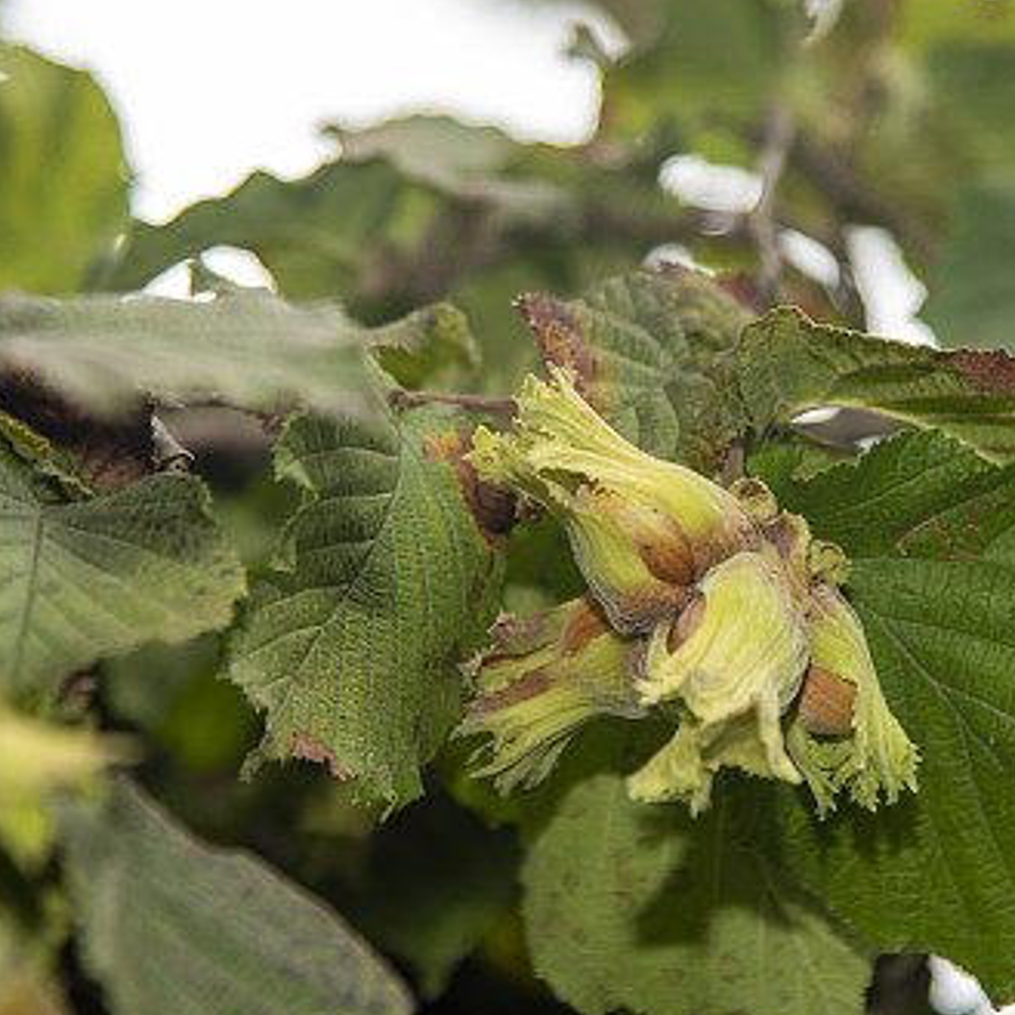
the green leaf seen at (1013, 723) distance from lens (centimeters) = 29.0
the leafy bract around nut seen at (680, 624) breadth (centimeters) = 4.3
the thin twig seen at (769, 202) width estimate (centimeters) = 0.3
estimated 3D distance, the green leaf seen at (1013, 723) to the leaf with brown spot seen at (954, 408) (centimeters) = 3.9
